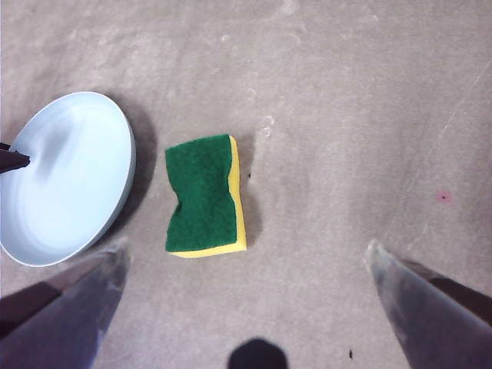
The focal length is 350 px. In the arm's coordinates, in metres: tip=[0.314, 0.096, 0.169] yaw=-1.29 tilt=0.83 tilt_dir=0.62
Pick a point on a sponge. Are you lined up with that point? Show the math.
Sponge: at (205, 227)
Going straight down, the gripper lands at: (319, 291)
Gap right in the picture ≈ -0.083 m
Gap up in the picture ≈ 0.049 m
Picture right, in the arm's axes = (cos(yaw), sin(yaw)) = (cos(-1.29), sin(-1.29)) = (0.277, -0.961)
Picture up, in the arm's axes = (-sin(yaw), cos(yaw)) = (0.961, 0.277)
Move = gap right · picture right + gap up · picture up = -0.083 · (0.277, -0.961) + 0.049 · (0.961, 0.277) = (0.024, 0.093) m
Goal = tip + move = (0.314, 0.096) + (0.024, 0.093) = (0.338, 0.189) m
Length of the move = √(0.024² + 0.093²) = 0.096 m
Lined up (within 0.02 m)? 0.096 ≥ 0.02, so no
